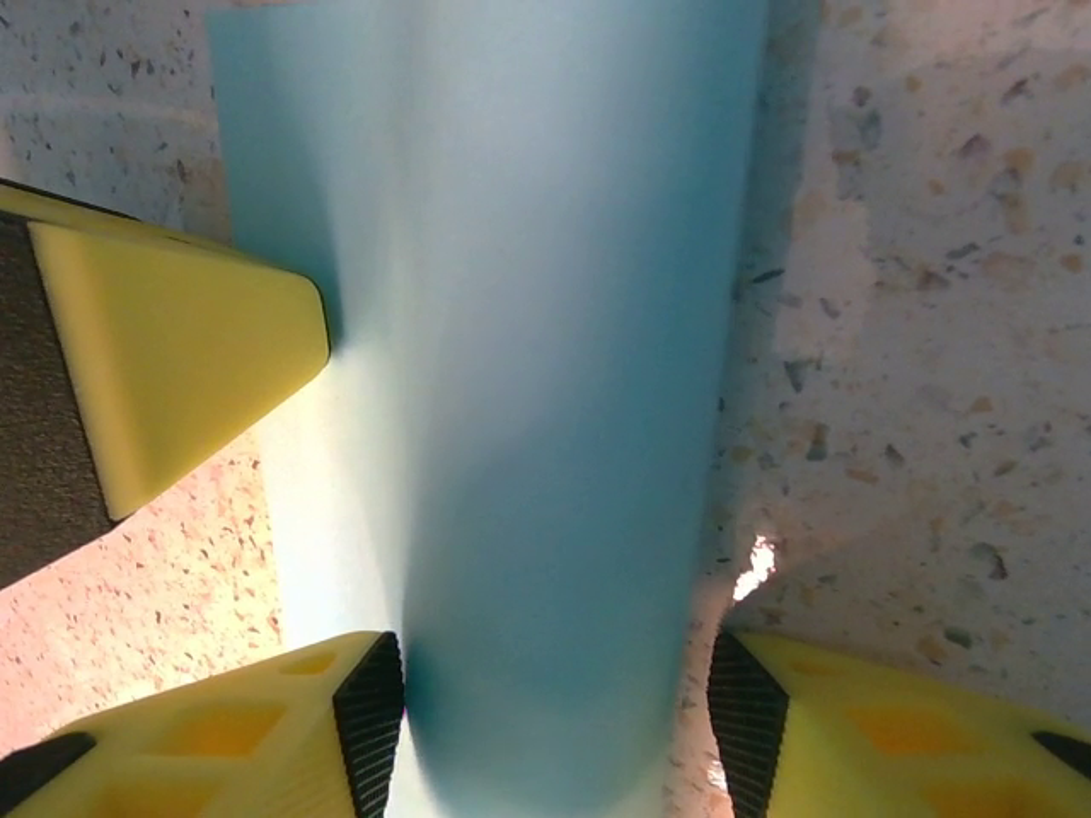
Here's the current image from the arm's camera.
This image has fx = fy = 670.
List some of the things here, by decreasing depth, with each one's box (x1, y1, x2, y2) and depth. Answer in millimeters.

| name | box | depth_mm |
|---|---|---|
| light blue paper | [210, 0, 765, 818] | 81 |
| yellow black block | [0, 182, 329, 586] | 77 |

